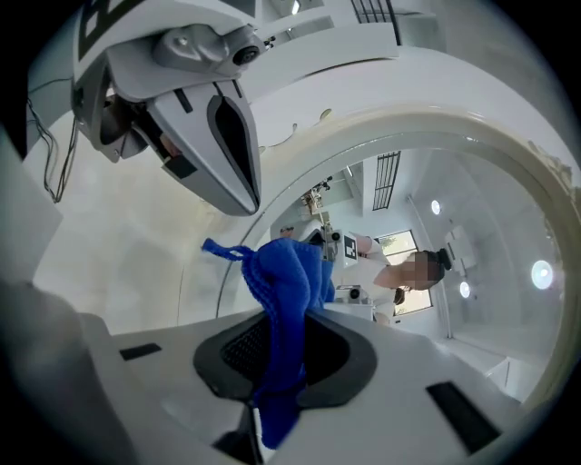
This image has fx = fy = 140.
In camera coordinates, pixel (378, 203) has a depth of 212.5 inches.
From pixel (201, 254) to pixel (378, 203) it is 264.1 inches.
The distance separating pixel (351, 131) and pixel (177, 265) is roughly 13.2 inches.
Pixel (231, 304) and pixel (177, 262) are 5.0 inches apart.
